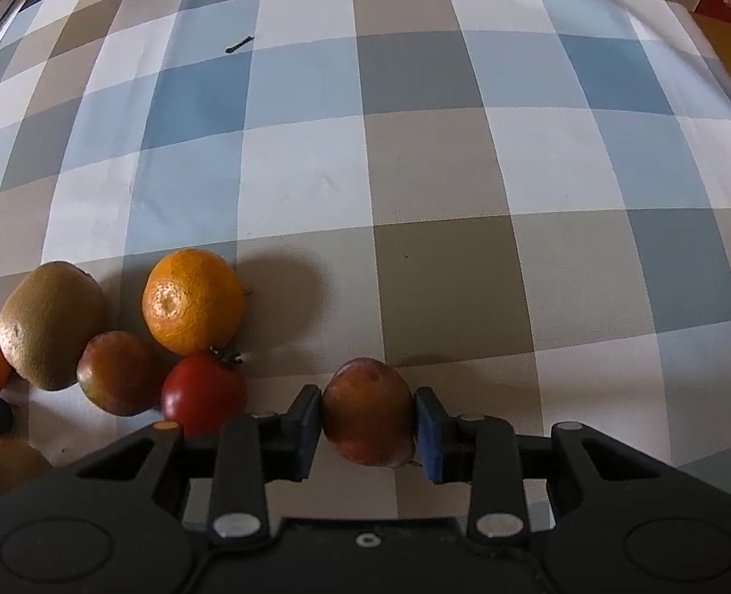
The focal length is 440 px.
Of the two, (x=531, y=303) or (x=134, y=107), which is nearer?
(x=531, y=303)

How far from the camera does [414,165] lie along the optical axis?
0.21 m

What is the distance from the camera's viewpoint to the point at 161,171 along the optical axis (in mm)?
221

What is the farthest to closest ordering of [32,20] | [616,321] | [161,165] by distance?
1. [32,20]
2. [161,165]
3. [616,321]

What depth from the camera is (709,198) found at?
19.7 centimetres

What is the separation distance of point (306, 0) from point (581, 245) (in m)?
0.23

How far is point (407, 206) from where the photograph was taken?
206mm

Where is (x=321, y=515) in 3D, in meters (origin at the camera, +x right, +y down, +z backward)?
(-0.018, 0.091, -0.171)

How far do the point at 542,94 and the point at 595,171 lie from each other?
2.15 inches

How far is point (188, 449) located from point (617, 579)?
83mm

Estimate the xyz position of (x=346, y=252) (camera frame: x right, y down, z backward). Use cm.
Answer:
(-0.8, -2.0, -20.1)

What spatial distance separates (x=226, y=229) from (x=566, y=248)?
163 mm

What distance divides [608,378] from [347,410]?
123mm

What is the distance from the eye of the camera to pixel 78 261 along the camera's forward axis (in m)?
0.21

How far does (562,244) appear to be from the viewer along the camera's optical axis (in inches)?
7.72

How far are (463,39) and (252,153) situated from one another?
144 mm

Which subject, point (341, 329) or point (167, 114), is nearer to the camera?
point (341, 329)

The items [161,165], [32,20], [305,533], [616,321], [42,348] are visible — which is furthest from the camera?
[32,20]

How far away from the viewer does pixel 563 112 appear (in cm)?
21.6

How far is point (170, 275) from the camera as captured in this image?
165mm

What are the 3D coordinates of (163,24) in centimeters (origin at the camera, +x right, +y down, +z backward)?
(-14.9, -19.8, -25.9)

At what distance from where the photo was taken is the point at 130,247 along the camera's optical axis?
0.689 ft

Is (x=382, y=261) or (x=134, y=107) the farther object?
(x=134, y=107)
